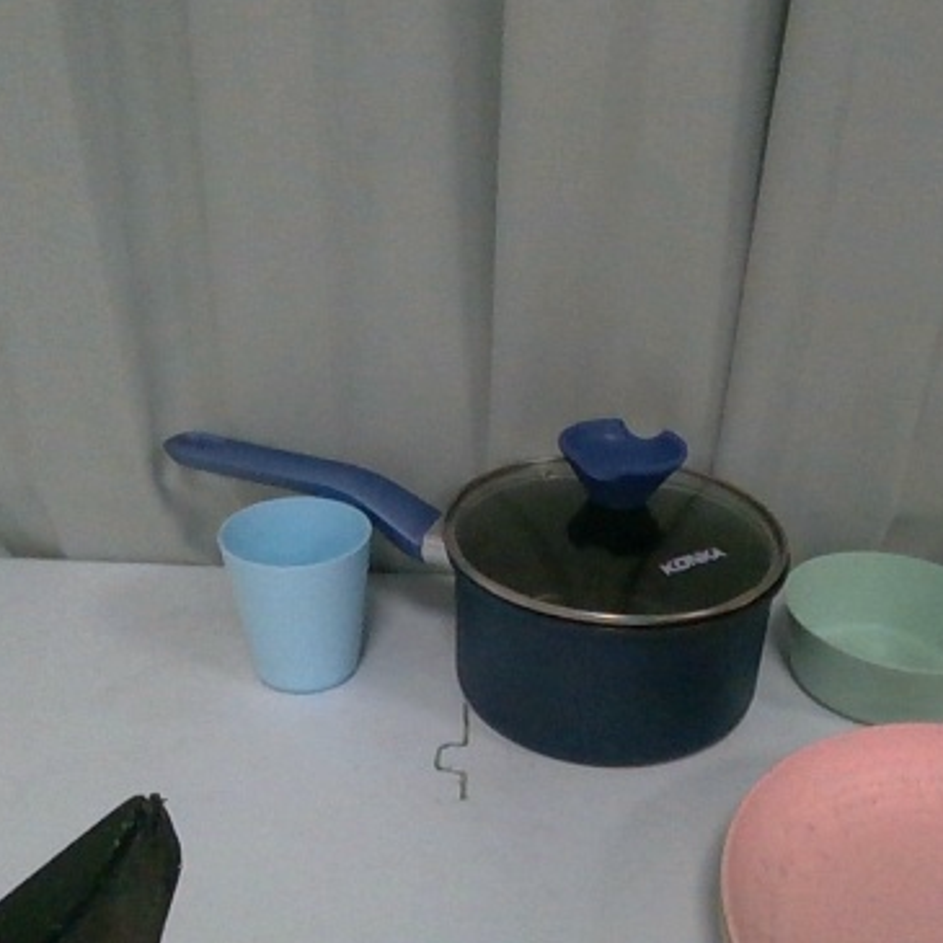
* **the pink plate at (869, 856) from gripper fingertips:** 37.9 centimetres
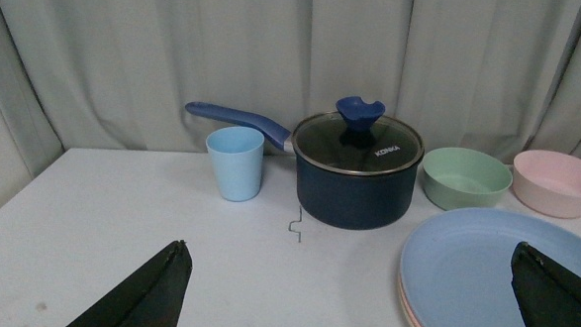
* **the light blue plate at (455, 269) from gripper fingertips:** 37.4 centimetres
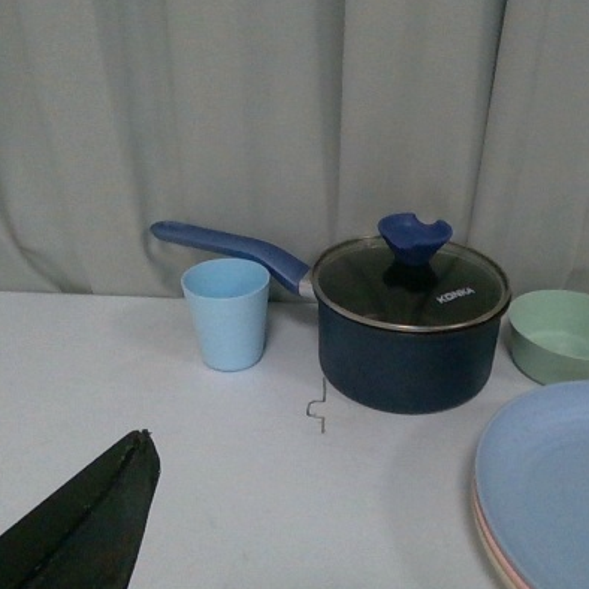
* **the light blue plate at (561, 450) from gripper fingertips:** 39.1 centimetres
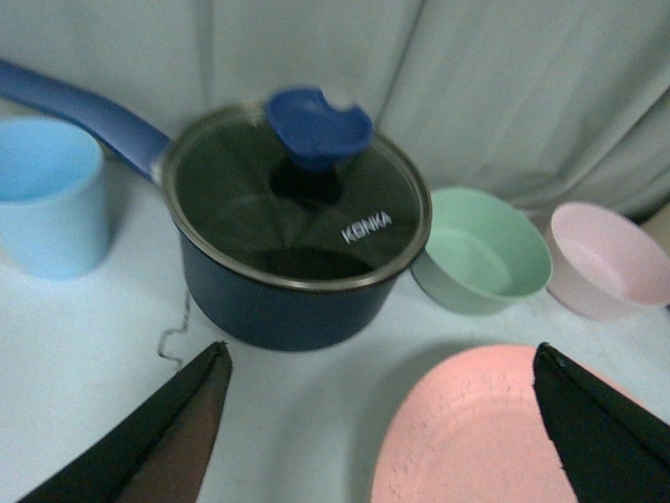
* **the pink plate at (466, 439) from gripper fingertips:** 20.0 centimetres
